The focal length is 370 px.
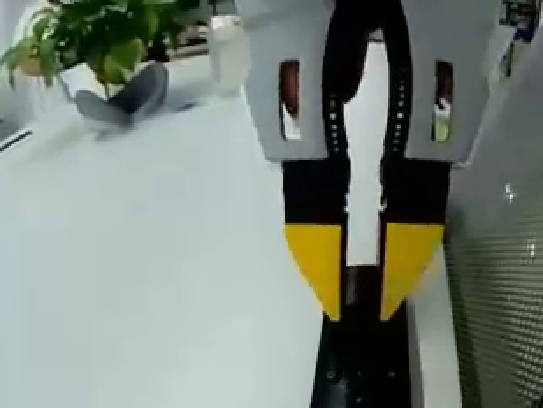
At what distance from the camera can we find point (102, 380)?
0.161 m

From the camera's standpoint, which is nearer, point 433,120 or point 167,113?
point 433,120

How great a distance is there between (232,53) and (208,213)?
1.265 feet

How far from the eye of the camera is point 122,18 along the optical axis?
54.9 cm

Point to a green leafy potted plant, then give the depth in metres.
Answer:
(99, 20), 0.524 metres

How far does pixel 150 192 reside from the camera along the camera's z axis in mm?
342

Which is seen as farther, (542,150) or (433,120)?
(542,150)

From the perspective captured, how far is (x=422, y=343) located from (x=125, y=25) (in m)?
0.652

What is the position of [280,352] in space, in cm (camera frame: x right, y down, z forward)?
(0.2, 6.8, 16.3)

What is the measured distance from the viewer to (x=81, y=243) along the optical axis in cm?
28.3

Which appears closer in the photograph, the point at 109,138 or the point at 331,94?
the point at 331,94

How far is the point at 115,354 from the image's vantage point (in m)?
0.176

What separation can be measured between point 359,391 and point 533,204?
13.9cm

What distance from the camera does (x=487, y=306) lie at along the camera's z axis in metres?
0.171

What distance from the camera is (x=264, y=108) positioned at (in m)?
0.128

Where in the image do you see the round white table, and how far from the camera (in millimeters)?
(64, 336), 193 millimeters

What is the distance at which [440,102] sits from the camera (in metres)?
0.117

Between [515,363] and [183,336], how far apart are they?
169mm

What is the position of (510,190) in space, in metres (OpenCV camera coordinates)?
(0.141, -0.012, 0.189)
